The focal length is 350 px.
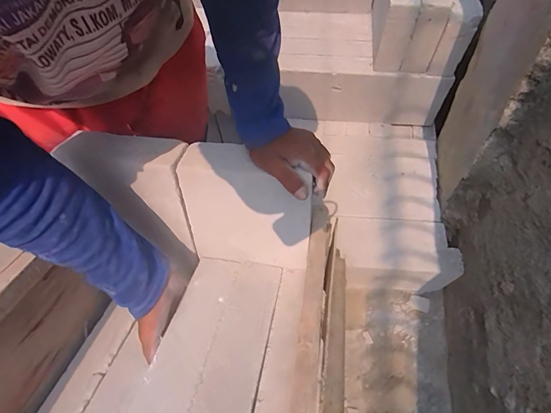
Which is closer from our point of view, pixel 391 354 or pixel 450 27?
pixel 450 27

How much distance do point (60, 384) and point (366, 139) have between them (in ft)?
3.261

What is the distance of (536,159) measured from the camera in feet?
1.998

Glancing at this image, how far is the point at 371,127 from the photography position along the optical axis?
1156 millimetres

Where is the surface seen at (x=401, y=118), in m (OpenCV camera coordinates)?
(0.404, -0.281, 1.116)

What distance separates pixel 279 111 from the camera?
48.6cm

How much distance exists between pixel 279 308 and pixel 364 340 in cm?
57.1

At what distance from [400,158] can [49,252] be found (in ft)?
3.123

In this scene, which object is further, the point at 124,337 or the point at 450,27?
the point at 450,27

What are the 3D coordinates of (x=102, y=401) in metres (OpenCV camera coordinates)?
(-0.306, 0.345, 0.616)

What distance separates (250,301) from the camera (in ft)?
1.813

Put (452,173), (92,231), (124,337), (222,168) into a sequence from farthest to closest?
1. (452,173)
2. (124,337)
3. (222,168)
4. (92,231)

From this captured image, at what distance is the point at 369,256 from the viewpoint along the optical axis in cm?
93.8

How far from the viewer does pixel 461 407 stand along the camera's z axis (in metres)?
0.849

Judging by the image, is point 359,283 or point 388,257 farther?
point 359,283

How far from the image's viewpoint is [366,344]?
3.292 feet

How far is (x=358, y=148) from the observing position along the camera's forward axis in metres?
1.102

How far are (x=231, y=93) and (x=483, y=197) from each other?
0.618m

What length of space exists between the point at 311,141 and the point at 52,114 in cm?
42.3

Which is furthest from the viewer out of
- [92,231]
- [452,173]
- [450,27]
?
[452,173]

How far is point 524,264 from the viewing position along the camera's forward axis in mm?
623

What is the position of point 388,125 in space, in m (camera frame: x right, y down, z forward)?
(0.374, -0.268, 1.151)

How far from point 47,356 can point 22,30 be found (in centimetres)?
62.1
